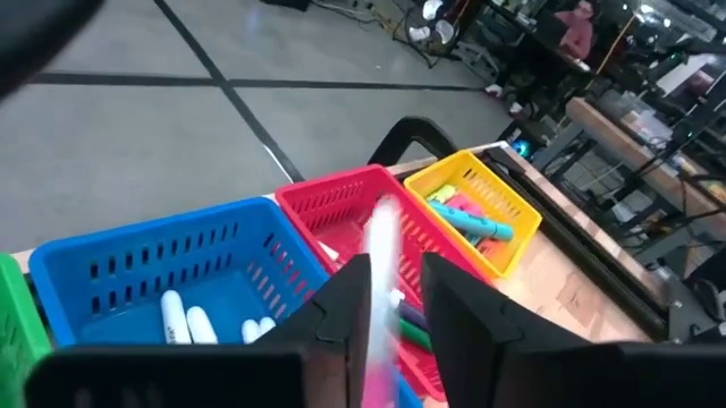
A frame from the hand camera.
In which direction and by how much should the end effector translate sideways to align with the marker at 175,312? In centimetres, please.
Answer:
left by 11.0 cm
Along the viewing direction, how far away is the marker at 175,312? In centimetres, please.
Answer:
approx. 19.2 cm
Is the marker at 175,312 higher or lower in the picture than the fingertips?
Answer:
lower
